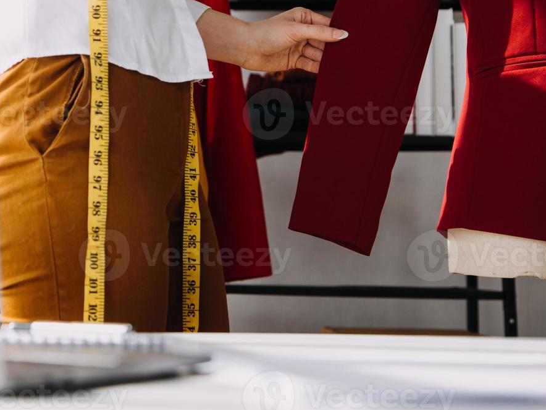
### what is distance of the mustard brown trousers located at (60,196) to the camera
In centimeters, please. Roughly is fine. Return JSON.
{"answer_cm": 118}

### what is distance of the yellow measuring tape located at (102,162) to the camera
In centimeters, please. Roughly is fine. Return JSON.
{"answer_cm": 120}

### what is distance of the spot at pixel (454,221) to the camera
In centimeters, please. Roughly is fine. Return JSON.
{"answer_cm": 138}

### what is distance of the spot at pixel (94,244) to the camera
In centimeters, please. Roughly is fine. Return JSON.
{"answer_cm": 118}

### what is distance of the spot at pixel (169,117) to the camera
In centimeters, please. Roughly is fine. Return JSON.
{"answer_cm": 126}

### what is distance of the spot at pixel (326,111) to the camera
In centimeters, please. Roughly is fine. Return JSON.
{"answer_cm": 145}

